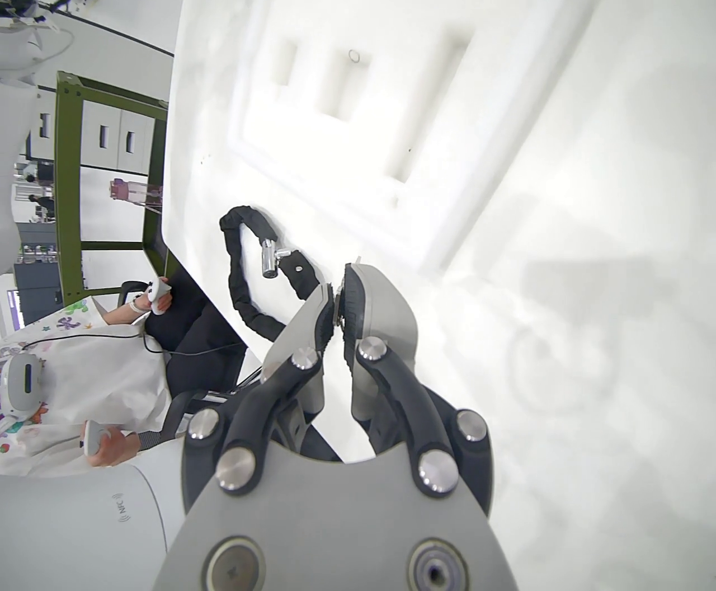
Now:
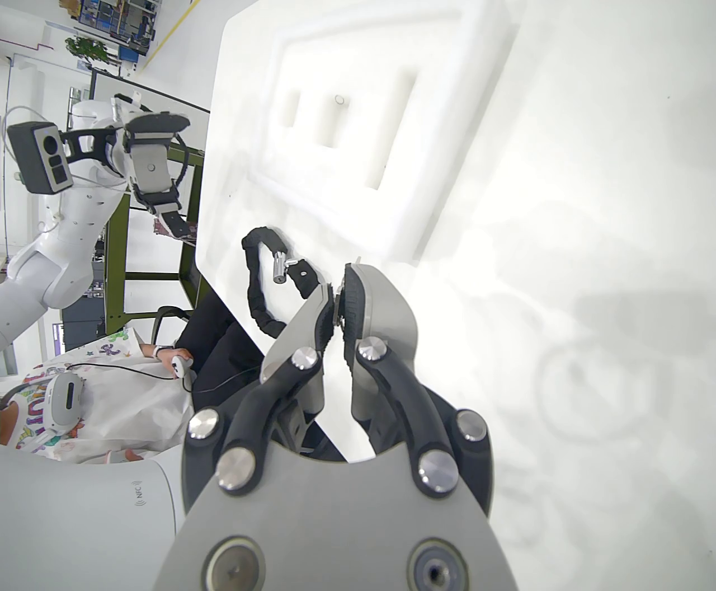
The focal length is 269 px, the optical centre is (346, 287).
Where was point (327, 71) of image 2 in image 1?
[338, 17]
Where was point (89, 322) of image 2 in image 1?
[46, 289]
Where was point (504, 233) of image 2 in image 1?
[556, 253]
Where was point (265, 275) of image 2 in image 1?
[249, 261]
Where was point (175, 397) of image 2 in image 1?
[148, 380]
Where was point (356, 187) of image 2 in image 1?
[373, 176]
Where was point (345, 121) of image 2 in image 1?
[361, 86]
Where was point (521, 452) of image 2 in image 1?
[541, 481]
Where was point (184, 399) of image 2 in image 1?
[158, 382]
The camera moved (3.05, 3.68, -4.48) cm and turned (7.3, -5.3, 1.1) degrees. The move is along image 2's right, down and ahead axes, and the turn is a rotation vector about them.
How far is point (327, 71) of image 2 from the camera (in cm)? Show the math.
Match in image 1: (338, 17)
Lens distortion: too large to triangulate
Estimated depth ≈ 28.4 cm
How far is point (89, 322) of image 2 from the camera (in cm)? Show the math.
Match in image 1: (46, 289)
Lens distortion: too large to triangulate
Estimated depth ≈ 440.9 cm
